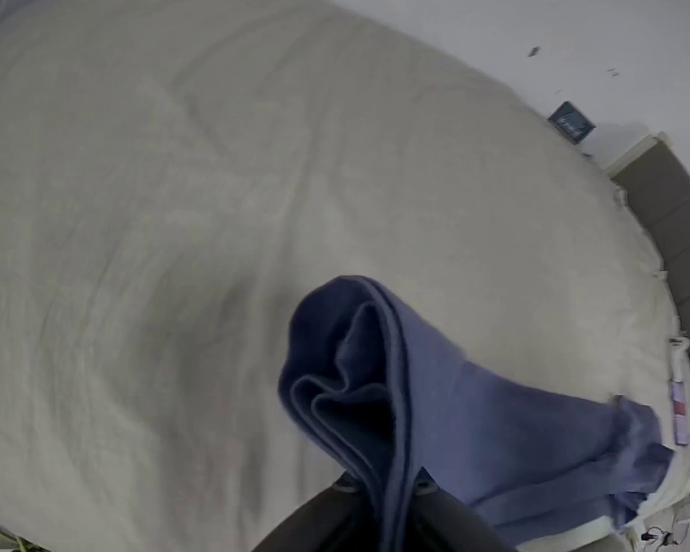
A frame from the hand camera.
The scene depth at pixel (575, 199) is 61.0 centimetres.
From the viewpoint of this photo, pixel (161, 181) is 25.3 centimetres away.
The distance between the lens and pixel (486, 137) is 54.6 centimetres.
Going straight from pixel (158, 400) to pixel (217, 166) covers 20.5 centimetres.
Ranking pixel (217, 166) and pixel (157, 355) by depth, the farther comes out as pixel (217, 166).
